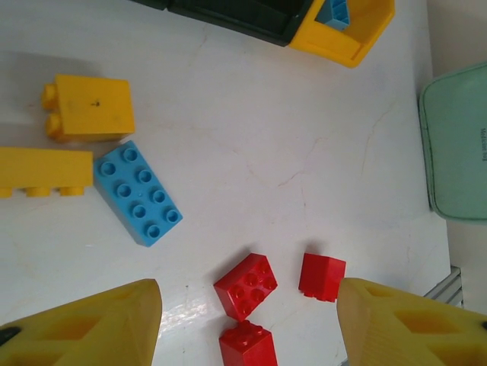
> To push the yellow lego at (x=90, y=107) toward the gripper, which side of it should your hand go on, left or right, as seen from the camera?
left
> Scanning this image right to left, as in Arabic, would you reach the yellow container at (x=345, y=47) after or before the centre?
before
